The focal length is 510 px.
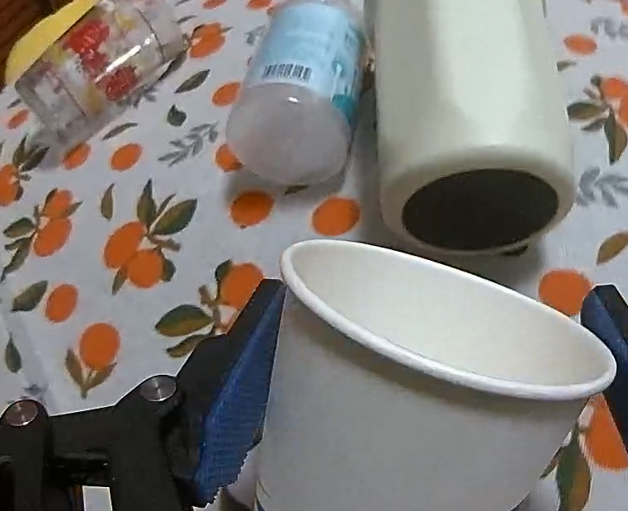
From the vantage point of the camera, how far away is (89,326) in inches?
8.64

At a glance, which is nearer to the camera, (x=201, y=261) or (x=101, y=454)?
(x=101, y=454)

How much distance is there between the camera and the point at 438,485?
8.1 cm

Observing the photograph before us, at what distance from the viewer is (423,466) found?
8.0cm

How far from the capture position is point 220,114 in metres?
0.280

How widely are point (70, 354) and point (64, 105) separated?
0.145 m

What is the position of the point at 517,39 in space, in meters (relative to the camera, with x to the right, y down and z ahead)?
(0.070, -0.076, 0.156)

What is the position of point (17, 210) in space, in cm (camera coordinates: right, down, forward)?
(-18.6, -1.7, 27.6)

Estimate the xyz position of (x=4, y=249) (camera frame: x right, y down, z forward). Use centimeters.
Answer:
(-18.3, 0.6, 25.9)

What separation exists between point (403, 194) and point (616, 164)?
11.9 centimetres

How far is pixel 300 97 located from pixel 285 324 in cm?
12.3

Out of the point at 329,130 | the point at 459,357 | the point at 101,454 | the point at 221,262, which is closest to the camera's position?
the point at 101,454

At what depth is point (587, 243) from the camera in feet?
0.607

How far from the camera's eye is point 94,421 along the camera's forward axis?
0.082m

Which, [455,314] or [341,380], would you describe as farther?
[455,314]

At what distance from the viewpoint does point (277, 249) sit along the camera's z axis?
22.0 centimetres

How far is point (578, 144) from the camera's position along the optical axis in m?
0.213

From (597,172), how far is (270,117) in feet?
0.487

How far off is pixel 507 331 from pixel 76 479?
96 millimetres

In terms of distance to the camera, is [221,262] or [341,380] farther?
[221,262]

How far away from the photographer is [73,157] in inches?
11.45

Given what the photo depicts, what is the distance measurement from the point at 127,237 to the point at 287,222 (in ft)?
0.276

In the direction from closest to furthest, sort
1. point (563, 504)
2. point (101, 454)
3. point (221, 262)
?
point (101, 454) < point (563, 504) < point (221, 262)
